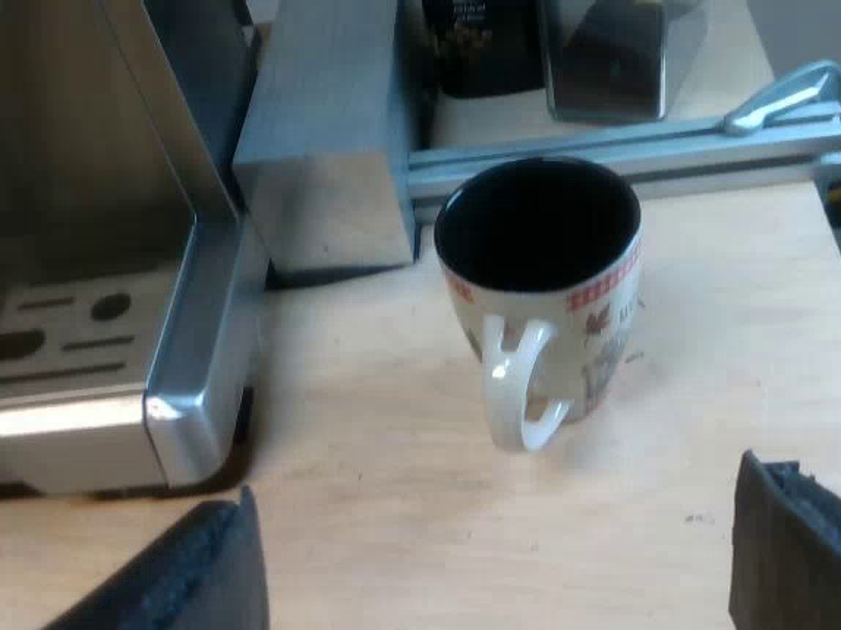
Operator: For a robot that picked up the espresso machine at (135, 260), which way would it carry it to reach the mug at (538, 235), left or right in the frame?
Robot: right
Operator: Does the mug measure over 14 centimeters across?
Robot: no
